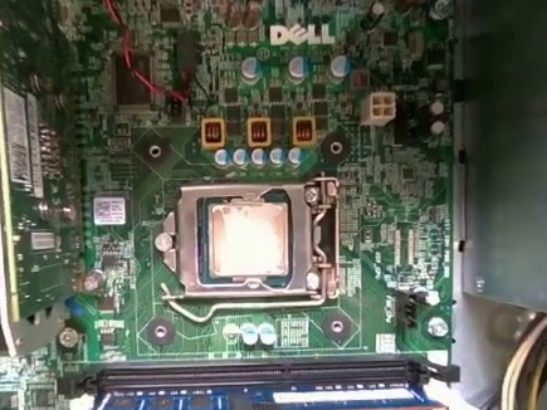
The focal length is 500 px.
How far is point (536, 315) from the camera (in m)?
0.217
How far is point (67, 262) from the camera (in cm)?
18.2
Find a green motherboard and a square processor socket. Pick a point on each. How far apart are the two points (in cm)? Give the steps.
Green motherboard: at (194, 165), depth: about 20.5 cm
Square processor socket: at (247, 232), depth: about 20.3 cm
Difference across the image: about 3.5 cm
Depth difference = 20.5 - 20.3 = 0.2 cm
Distance = sqrt(difference across the image^2 + depth difference^2) = sqrt(3.5^2 + 0.2^2) = 3.5 cm
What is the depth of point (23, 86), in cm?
14.8
